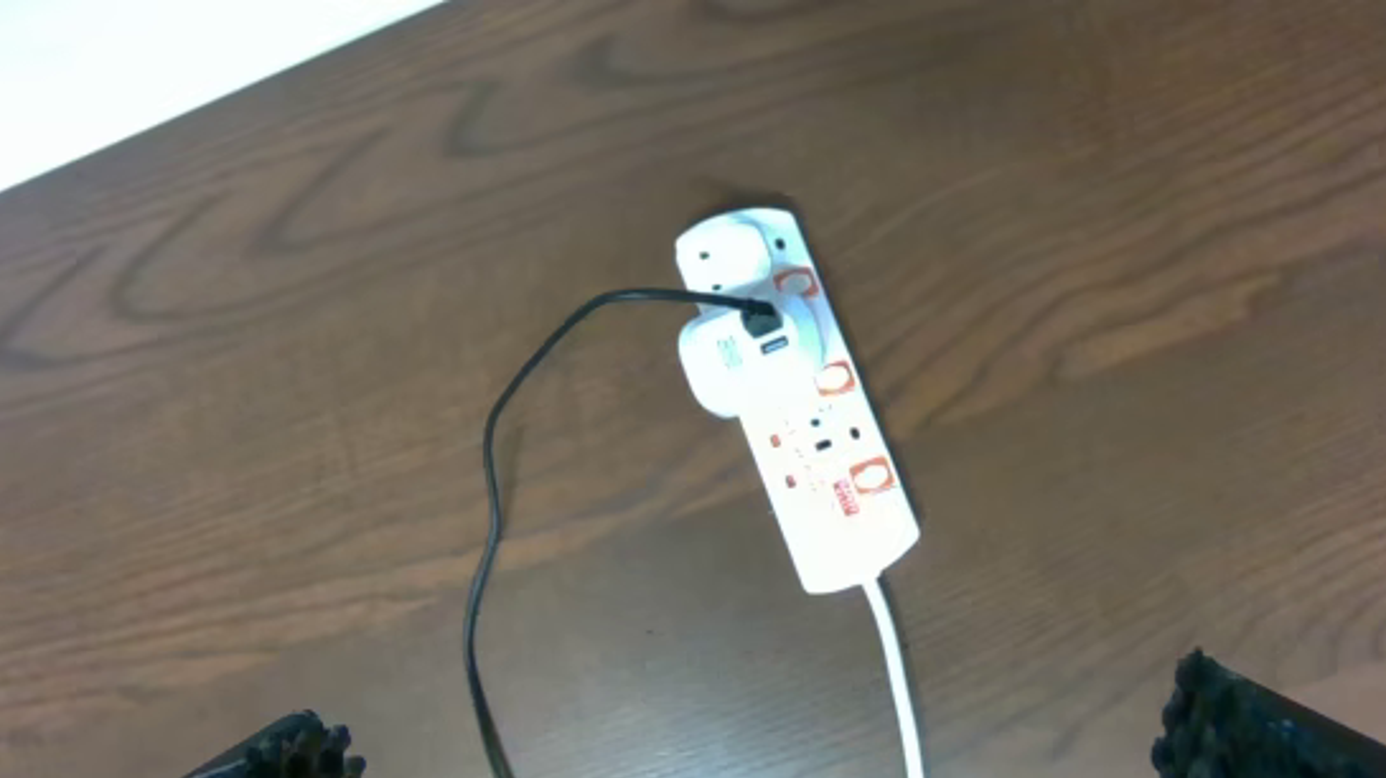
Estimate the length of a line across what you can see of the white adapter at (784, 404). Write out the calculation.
Physical size ≈ 20.7 cm
Edges: (711, 220), (857, 586)
Apparent size = √((857 - 711)² + (586 - 220)²) = 394 px
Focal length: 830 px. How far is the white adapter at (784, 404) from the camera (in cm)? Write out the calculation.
Depth = focal length · physical size / apparent size = 830 · 20.7 / 394 = 43.6 cm
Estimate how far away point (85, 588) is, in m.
0.50
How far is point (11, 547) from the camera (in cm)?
51.1
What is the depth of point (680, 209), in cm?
47.5
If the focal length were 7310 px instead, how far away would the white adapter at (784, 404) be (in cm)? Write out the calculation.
Depth = focal length · physical size / apparent size = 7310 · 20.7 / 394 = 384.1 cm
